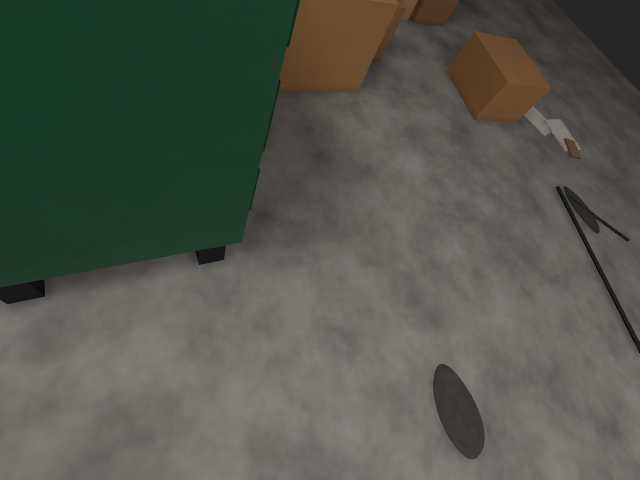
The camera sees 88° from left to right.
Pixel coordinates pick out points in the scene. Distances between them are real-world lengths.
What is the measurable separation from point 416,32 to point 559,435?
2962 millimetres

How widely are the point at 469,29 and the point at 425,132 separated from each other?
177.4 centimetres

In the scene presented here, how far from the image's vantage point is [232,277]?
135.2cm

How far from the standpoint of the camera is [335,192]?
1.726m

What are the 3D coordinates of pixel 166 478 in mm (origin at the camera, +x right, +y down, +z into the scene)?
(-465, 722, 1004)

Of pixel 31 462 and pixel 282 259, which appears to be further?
pixel 282 259

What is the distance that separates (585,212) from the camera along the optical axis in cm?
232.3

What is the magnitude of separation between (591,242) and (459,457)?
1.758 meters

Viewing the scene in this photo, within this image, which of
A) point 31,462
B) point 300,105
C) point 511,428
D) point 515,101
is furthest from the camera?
point 515,101

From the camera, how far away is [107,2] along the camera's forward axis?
17.35 inches

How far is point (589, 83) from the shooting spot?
3.459m

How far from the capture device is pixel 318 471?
44.56 inches

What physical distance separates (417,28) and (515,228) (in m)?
1.966

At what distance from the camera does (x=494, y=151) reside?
7.698ft

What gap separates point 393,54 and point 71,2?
8.339 ft

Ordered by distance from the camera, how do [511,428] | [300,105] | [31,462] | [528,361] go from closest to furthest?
[31,462]
[511,428]
[528,361]
[300,105]

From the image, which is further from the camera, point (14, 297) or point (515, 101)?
point (515, 101)

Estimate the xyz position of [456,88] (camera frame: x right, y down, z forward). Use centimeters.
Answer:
(106.3, -118.0, 258.2)

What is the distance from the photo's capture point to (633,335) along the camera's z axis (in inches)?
74.15

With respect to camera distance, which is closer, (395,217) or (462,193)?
(395,217)

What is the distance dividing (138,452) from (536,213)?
242.3cm

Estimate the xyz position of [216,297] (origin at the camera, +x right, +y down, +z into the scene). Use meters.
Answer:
(-0.405, 0.225, 1.296)

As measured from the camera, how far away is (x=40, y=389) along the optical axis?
1.010m
